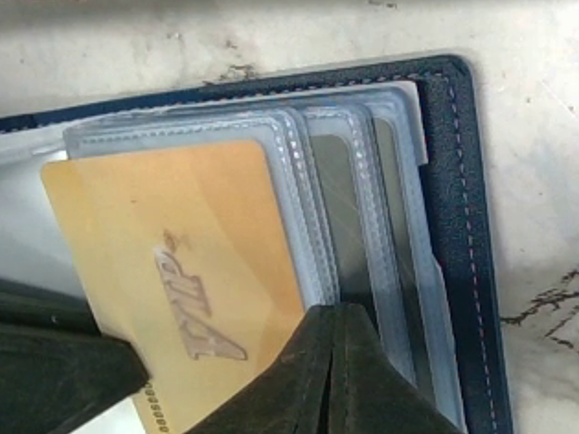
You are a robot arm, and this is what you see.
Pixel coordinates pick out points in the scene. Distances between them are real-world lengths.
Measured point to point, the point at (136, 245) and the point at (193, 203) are 0.8 inches apart.
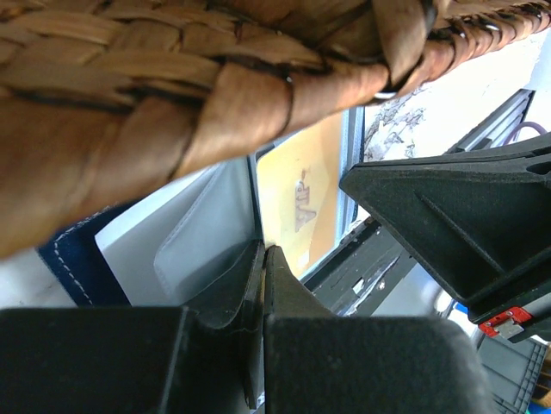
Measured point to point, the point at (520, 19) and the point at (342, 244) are 8.0 inches apart.
